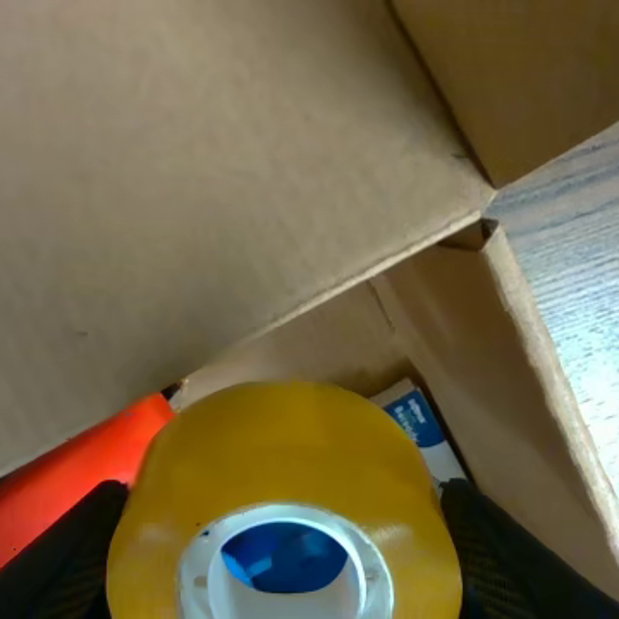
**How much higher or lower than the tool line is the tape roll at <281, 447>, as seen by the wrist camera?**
0.023 m up

